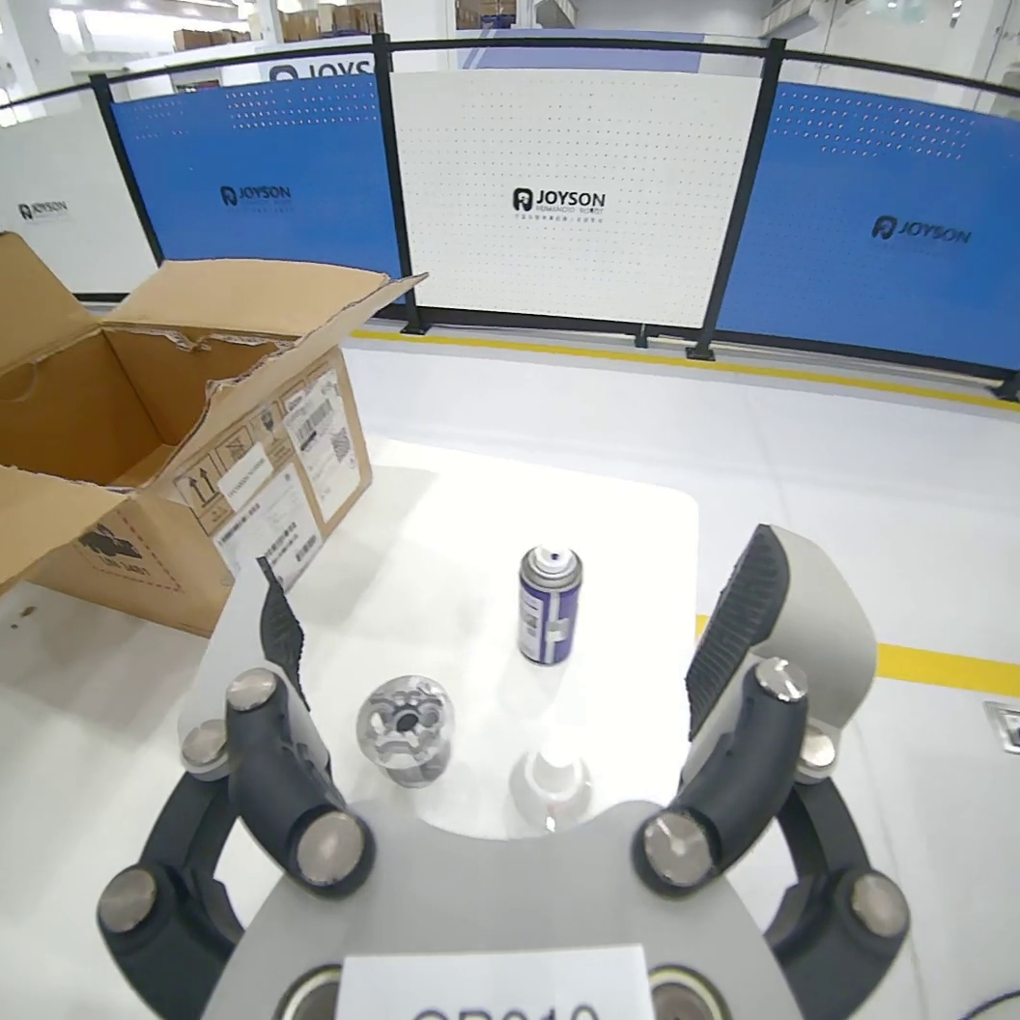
Which sits further from the lens, the small can @ (551,575) or the cardboard box @ (121,458)?
Answer: The cardboard box
i wonder if the small can @ (551,575) is wider than 0.66 inches
(yes/no)
Answer: Yes
